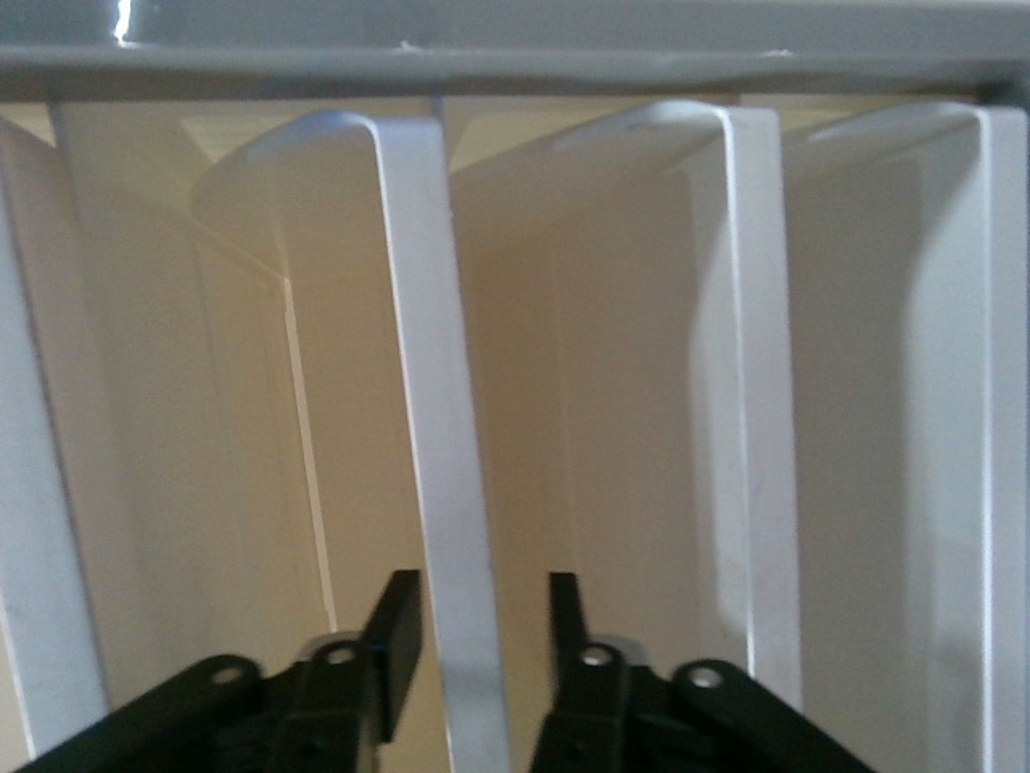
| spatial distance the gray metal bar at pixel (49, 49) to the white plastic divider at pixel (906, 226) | 18.3 cm |
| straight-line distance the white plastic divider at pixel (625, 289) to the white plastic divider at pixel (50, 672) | 14.9 cm |
